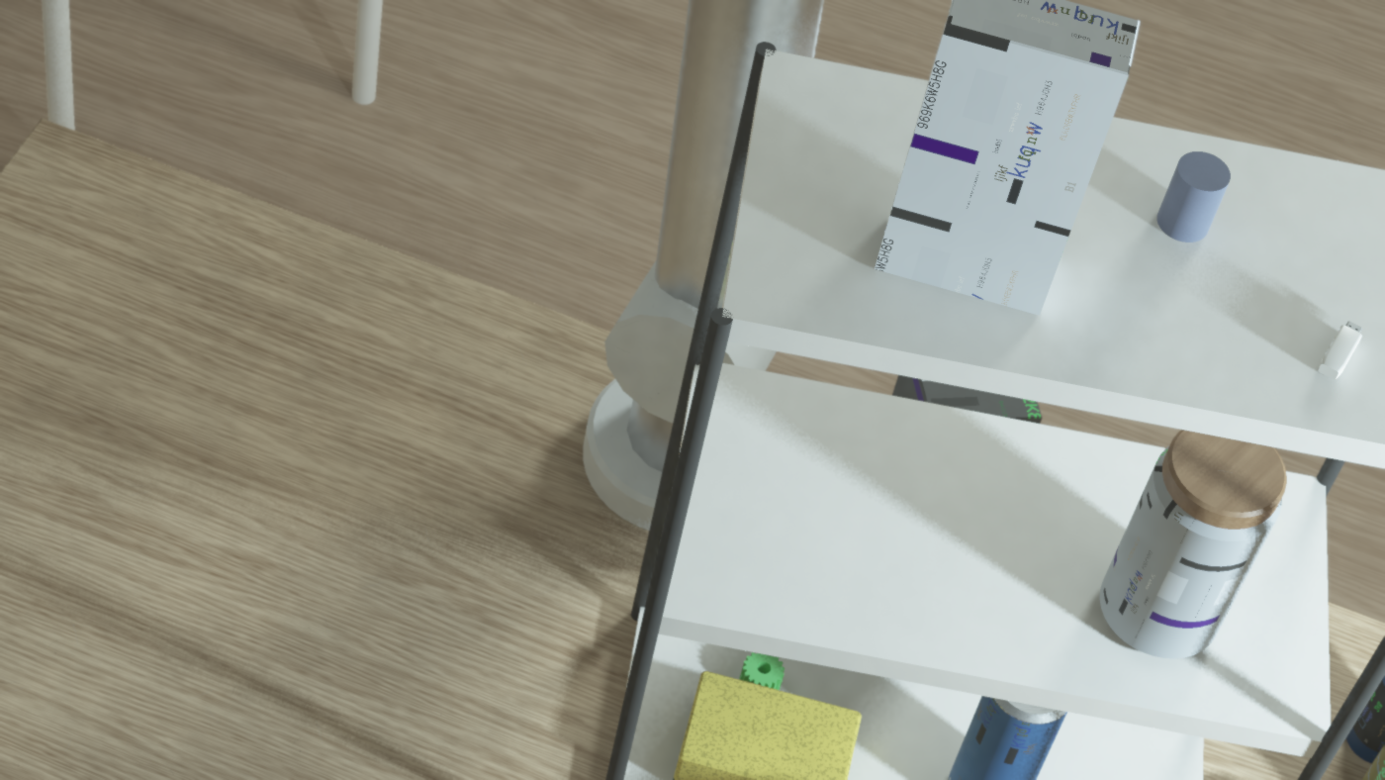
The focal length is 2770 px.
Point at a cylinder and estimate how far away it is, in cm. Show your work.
Position in the image: (1193, 196)
Endpoints: (1175, 238), (1211, 154)
Apparent size = √((1211 − 1175)² + (238 − 154)²) = 91 px
True size ≈ 4.7 cm
Depth = focal length × true size / apparent size = 2770 × 4.7 / 91 = 143.1 cm
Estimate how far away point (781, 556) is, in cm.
160.0
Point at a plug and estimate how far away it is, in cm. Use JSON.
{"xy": [1340, 350], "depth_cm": 139.3}
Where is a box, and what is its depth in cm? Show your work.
Position in the image: (1006, 146)
Endpoints: (918, 119), (1092, 169)
Apparent size = √((1092 − 918)² + (169 − 119)²) = 181 px
True size ≈ 8.5 cm
Depth = focal length × true size / apparent size = 2770 × 8.5 / 181 = 130.1 cm
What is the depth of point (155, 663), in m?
1.823
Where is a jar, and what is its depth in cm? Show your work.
Position in the image: (1192, 542)
Endpoints: (1133, 515), (1251, 569)
Apparent size = √((1251 − 1133)² + (569 − 515)²) = 130 px
True size ≈ 7.0 cm
Depth = focal length × true size / apparent size = 2770 × 7.0 / 130 = 149.2 cm
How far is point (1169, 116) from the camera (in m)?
3.517
